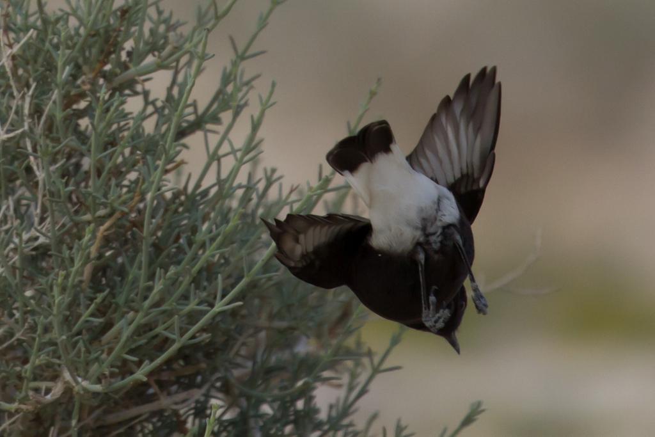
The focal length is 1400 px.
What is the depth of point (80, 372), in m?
0.655
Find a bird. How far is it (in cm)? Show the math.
Location: (405, 214)
Opposite edges: (356, 295), (496, 69)
Apparent span = sqrt((496 - 356)**2 + (295 - 69)**2) = 266 px
Physical span ~ 13.0 cm
Distance = focal length * physical span / apparent span = 1400 * 13.0 / 266 = 68.4 cm
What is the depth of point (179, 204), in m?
0.710
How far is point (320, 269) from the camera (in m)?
0.688
